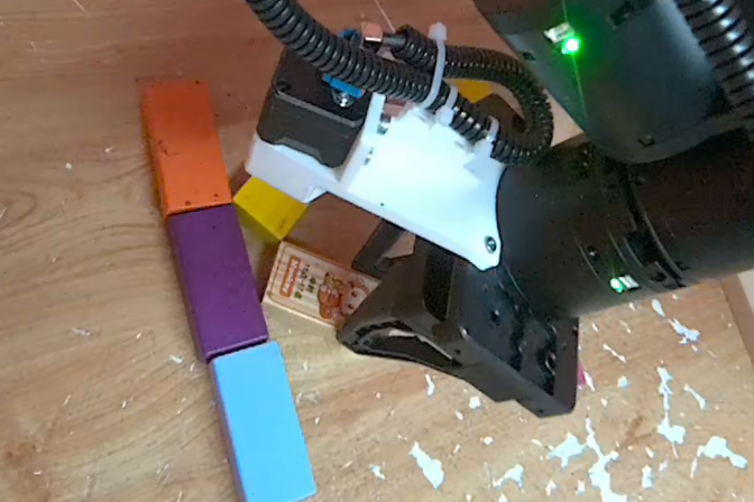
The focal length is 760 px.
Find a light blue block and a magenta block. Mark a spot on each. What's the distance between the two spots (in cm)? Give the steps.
Light blue block: pixel (269, 453), depth ≈ 30.3 cm
Magenta block: pixel (217, 276), depth ≈ 32.7 cm
Difference across the image ≈ 6.8 cm
Depth difference = 32.7 - 30.3 = 2.4 cm
Total distance = √(difference across the image² + depth difference²) = √(6.8² + 2.4²) = 7.2 cm
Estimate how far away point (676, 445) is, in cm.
39.2
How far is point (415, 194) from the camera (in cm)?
24.0
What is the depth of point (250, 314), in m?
0.32
